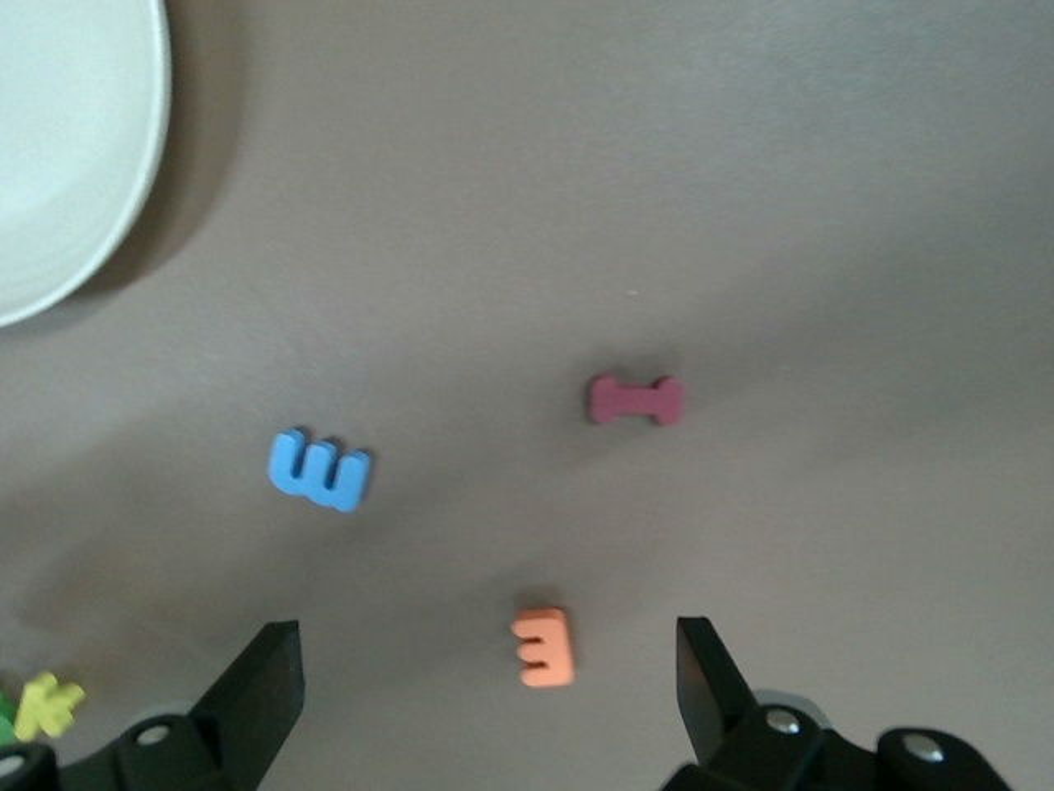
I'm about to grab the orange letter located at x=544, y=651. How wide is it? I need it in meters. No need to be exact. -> Best guess: 0.02 m.
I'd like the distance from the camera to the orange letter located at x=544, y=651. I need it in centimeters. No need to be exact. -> That's 26 cm.
